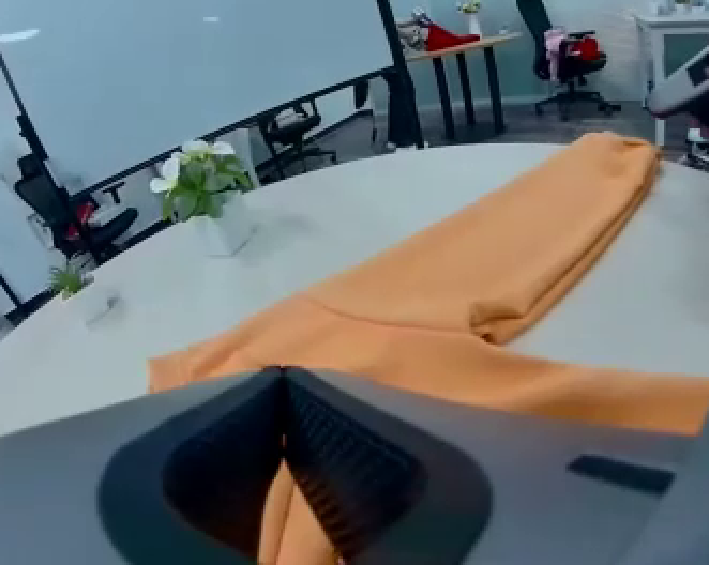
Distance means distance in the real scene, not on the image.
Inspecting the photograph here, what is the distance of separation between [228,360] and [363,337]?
0.325 ft

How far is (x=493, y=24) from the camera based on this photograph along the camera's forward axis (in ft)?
8.004

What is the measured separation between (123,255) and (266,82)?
66.2 centimetres

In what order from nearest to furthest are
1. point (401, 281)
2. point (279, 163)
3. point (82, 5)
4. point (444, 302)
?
point (444, 302)
point (401, 281)
point (82, 5)
point (279, 163)

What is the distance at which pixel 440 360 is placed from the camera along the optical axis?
190 mm

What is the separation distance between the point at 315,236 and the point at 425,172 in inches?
7.38

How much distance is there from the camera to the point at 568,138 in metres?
2.063

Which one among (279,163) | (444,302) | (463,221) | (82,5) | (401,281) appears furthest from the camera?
(279,163)

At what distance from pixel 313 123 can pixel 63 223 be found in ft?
7.580

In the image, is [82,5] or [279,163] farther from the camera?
[279,163]

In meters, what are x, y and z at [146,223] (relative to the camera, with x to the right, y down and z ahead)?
(-1.834, -0.471, 2.445)

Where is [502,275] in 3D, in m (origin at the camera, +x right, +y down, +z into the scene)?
(0.107, -0.003, 0.236)

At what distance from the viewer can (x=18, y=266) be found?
1.697m

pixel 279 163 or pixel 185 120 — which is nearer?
pixel 185 120

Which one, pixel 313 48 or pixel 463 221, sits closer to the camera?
pixel 463 221

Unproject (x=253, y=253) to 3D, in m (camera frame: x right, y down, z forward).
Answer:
(-0.122, -0.033, 0.381)

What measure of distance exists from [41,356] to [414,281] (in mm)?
441

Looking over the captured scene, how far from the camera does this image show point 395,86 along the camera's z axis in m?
2.322

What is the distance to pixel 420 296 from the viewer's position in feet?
0.794

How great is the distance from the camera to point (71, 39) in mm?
501

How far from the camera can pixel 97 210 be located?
1807mm

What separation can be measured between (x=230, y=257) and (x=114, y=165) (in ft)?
2.404

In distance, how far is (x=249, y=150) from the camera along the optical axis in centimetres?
290.4
